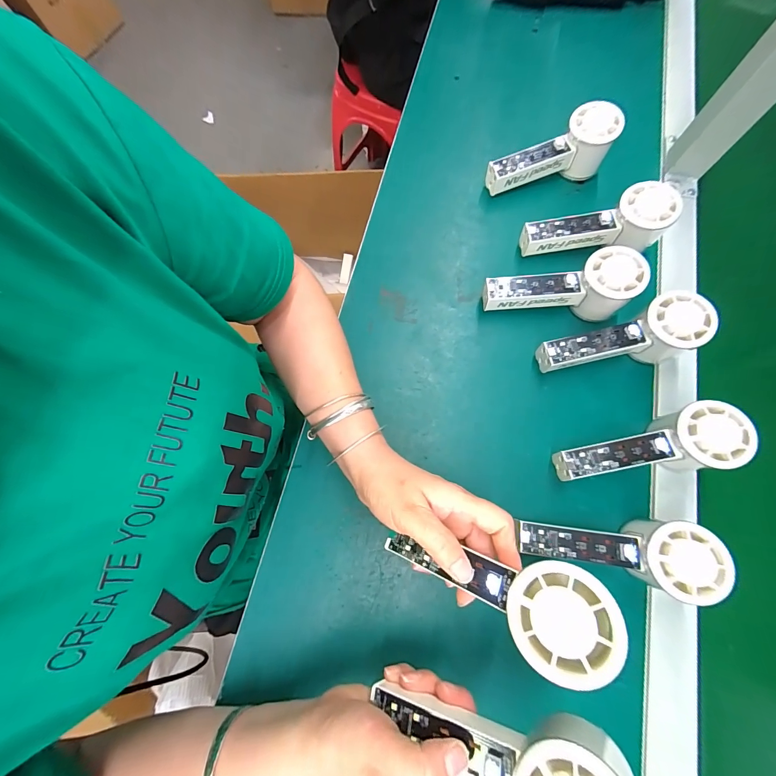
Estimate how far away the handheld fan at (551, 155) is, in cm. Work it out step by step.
Endpoints: (489, 195), (623, 112)
Real span ≈ 19.2 cm
Span in the image = √((623 − 489)² + (195 − 112)²) = 158 px
Focal length ≈ 340 px
Distance = focal length × real span / span in the image = 340 × 19.2 / 158 = 41.3 cm
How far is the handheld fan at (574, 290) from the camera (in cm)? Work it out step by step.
Endpoints: (483, 310), (649, 266)
Real span ≈ 18.2 cm
Span in the image = √((649 − 483)² + (310 − 266)²) = 172 px
Distance = focal length × real span / span in the image = 340 × 18.2 / 172 = 36.0 cm
